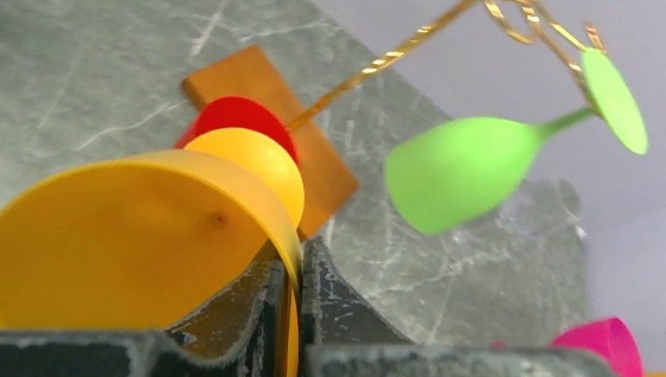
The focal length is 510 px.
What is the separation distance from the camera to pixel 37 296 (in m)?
0.14

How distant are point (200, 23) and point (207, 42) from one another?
26mm

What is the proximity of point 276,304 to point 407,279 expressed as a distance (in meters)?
0.58

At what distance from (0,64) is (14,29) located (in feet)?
0.13

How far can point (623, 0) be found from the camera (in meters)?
0.67

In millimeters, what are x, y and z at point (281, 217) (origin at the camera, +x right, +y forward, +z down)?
(-14, 139, 8)

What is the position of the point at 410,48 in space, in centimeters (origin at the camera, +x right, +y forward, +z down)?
(6.8, 44.8, -12.3)

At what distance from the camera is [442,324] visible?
2.189ft

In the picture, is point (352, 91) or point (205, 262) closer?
point (205, 262)

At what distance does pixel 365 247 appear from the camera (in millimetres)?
626

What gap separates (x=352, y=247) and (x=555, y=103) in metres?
0.45

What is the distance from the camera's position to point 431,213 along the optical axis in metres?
0.39

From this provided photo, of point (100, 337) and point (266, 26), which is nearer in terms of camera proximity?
point (100, 337)

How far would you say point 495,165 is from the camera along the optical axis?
14.31 inches

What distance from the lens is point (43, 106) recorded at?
1.413ft

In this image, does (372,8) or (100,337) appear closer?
(100,337)

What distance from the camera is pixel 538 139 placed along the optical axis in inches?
14.12
